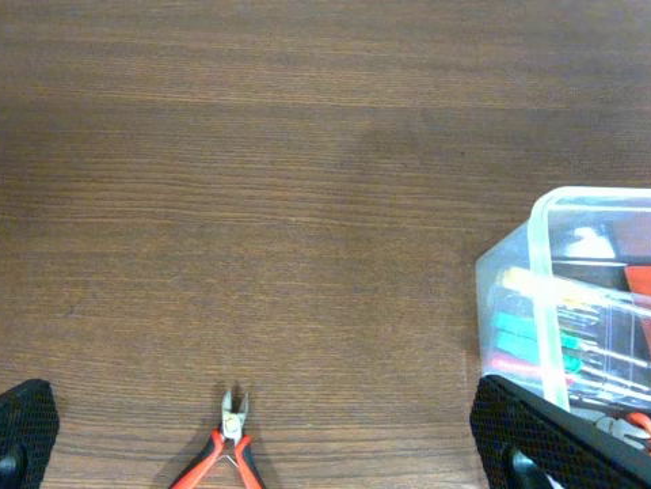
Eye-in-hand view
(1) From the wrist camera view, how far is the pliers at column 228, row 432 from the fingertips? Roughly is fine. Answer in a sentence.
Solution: The straight-line distance between the gripper tips and the pliers at column 228, row 432 is 8 inches.
